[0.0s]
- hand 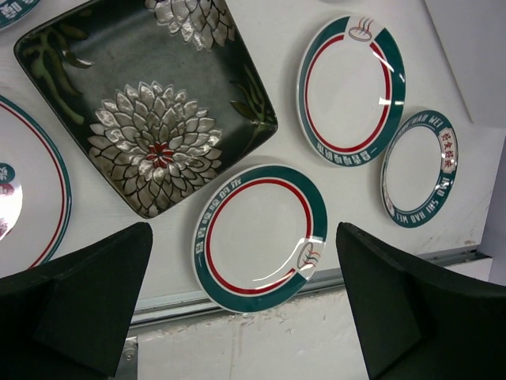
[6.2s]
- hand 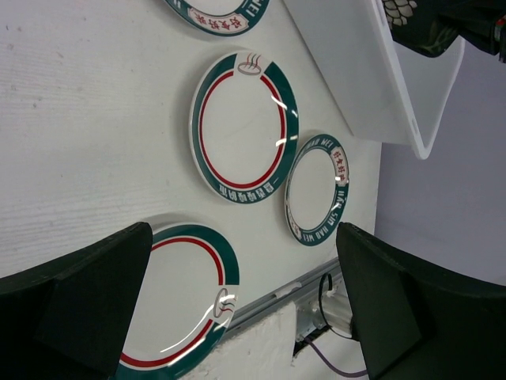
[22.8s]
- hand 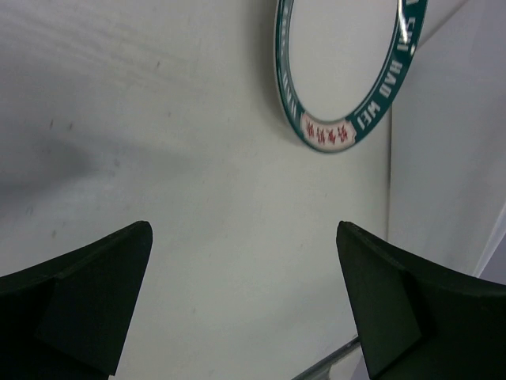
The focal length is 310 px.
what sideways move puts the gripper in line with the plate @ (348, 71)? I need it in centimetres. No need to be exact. Estimate: 9 centimeters to the right.
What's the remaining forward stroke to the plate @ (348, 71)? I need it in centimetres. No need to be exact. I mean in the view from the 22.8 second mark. Looks like 17 centimeters.
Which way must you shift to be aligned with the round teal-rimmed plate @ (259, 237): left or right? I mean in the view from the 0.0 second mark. I'm going with right.
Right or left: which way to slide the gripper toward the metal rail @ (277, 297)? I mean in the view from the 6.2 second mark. Right.
